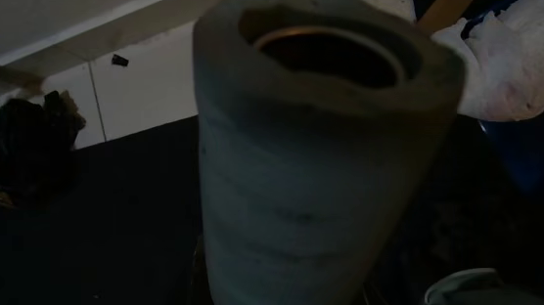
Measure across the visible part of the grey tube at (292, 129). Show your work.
True span ≈ 5.0 cm
Edges: (209, 283), (362, 2)
Span in the image = √((362 − 209)² + (283 − 2)²) = 320 px
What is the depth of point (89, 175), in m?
0.785
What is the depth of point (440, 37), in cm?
52.3
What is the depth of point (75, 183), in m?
0.793
